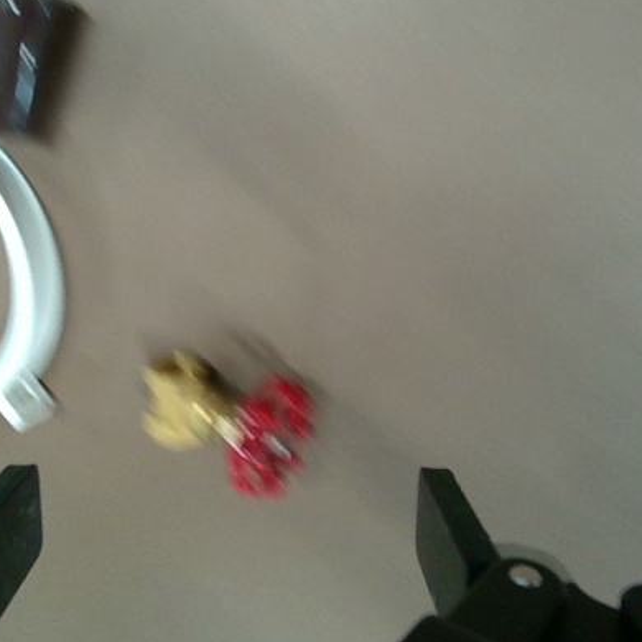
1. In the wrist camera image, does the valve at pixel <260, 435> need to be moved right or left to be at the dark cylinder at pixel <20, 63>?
left
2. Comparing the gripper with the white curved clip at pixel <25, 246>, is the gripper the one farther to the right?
Yes
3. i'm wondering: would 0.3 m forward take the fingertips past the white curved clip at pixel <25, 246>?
Yes
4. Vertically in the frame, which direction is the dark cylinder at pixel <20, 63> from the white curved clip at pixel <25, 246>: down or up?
up
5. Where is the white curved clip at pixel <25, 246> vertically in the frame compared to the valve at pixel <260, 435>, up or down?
up
